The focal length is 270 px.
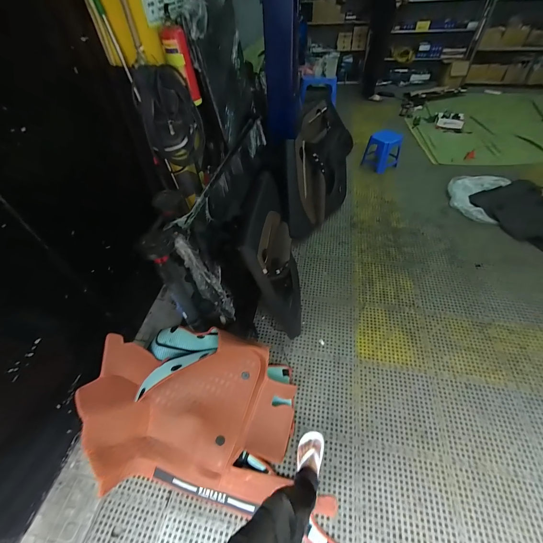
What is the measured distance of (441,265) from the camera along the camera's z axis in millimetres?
1932

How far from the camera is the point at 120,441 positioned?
1.257 m

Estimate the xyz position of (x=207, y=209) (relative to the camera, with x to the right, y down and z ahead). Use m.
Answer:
(-0.319, -0.309, 1.333)

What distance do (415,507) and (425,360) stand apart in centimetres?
69.1

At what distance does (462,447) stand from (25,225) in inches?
83.49

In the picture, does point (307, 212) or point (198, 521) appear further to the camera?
point (307, 212)

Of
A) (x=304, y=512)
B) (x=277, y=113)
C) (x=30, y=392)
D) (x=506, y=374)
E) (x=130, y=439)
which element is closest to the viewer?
(x=304, y=512)

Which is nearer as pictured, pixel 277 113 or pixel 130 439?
pixel 130 439

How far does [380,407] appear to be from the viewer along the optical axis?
140.9 cm

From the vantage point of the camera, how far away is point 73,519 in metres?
1.142

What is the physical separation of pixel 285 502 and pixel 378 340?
1.090m

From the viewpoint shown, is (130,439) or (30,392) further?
(130,439)

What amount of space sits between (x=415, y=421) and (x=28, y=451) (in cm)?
173.8

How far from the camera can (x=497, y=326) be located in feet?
5.451

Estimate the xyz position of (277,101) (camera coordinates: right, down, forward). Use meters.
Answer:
(0.048, -1.266, 1.992)

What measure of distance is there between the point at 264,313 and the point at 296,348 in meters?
0.312

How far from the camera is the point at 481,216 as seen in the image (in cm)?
229.9

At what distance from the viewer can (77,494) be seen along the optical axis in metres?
1.190

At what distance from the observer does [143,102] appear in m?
1.337

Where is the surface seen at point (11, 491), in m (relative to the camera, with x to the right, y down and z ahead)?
(-1.006, 0.851, 1.034)

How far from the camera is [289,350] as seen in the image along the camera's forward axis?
1.624 m

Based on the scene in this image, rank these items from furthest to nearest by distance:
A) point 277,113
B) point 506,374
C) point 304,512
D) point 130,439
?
1. point 277,113
2. point 506,374
3. point 130,439
4. point 304,512

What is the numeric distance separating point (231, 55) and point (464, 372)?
8.202 feet
